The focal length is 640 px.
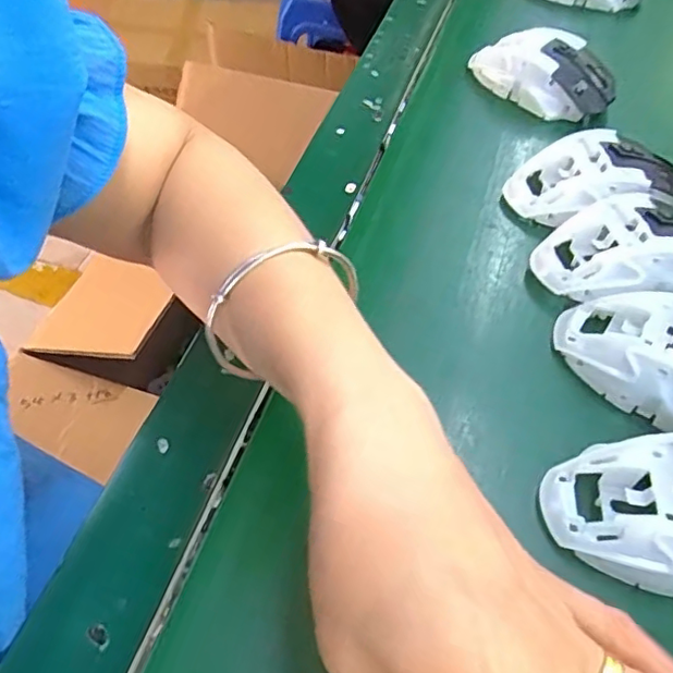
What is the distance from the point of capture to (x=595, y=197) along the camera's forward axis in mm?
395

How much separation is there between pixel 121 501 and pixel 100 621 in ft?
0.18

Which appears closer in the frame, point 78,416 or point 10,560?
point 10,560

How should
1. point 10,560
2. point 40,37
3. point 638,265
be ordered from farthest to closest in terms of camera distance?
point 638,265
point 10,560
point 40,37

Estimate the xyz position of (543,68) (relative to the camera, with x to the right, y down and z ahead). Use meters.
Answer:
(0.154, -0.201, 0.483)

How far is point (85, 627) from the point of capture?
25.9 centimetres

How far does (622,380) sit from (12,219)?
0.946ft

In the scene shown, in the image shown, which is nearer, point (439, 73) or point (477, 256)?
point (477, 256)

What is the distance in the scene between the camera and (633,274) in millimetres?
361

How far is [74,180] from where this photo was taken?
24.6cm

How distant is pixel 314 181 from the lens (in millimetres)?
443

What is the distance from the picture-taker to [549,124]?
493mm

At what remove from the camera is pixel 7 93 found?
0.20 meters

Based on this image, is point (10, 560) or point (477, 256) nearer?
point (10, 560)

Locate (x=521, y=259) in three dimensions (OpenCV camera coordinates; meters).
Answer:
(0.112, -0.047, 0.396)

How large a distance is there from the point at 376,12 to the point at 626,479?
4.065ft

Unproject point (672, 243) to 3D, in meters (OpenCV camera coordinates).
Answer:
(0.185, -0.052, 0.362)

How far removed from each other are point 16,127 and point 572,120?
0.41 m

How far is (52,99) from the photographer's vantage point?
8.09 inches

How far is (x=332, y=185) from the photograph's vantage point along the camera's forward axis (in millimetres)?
435

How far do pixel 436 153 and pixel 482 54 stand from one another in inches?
4.08

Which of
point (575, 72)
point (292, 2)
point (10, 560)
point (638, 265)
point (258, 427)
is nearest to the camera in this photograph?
point (10, 560)

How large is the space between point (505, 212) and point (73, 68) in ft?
0.98
